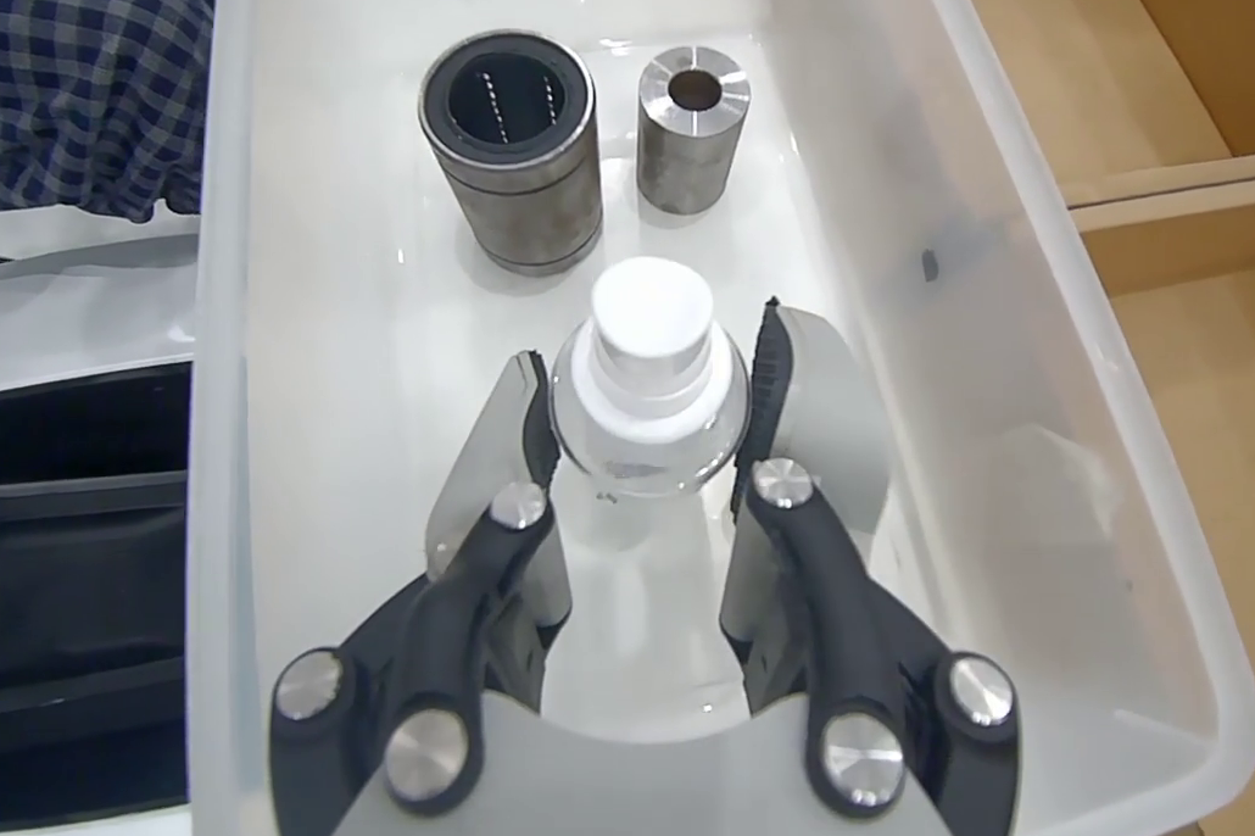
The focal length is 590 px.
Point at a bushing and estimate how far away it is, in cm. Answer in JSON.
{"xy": [691, 132], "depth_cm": 19.1}
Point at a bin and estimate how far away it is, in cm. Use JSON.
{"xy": [1008, 101], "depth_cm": 14.2}
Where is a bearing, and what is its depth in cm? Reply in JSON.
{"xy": [514, 150], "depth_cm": 16.3}
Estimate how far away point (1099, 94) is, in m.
0.266
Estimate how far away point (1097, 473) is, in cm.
12.7
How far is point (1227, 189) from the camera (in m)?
0.175
